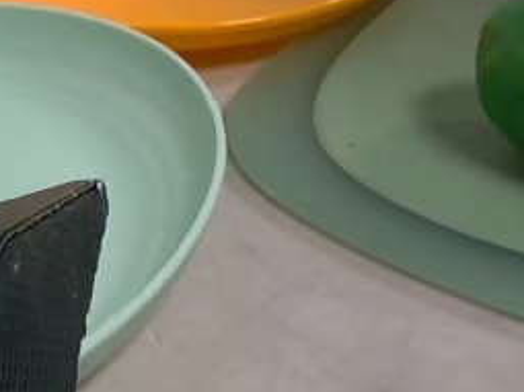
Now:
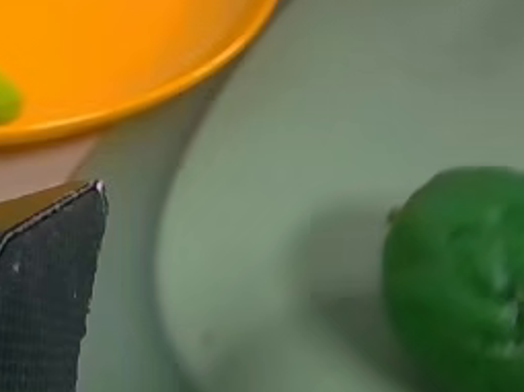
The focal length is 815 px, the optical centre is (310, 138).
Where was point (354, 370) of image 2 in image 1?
[467, 162]
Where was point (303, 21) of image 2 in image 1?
out of view
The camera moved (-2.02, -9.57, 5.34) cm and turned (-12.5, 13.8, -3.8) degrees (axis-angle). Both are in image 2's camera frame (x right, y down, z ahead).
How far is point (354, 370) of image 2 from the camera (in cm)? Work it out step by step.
Match in image 1: (467, 162)
Lens distortion: small
Without the rotation = (467, 162) rotated by (12.5, -13.8, 3.8) degrees = (273, -13)
Parallax in y = -13 - 370 = -383 px
Pixels from centre = -13 - 138 = -151 px
Depth = (focal length * move down - pixels from centre * move ahead) / parallax = (815 * (-9.57) - (-151) * 5.34) / (-383) = (-7799.55 - (-806.34)) / (-383) = -6993.21 / (-383) = 18.3 cm
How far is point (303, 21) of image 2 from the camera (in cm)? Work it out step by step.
Match in image 1: out of view, so can't triangulate
Estimated depth ~ 26.5 cm
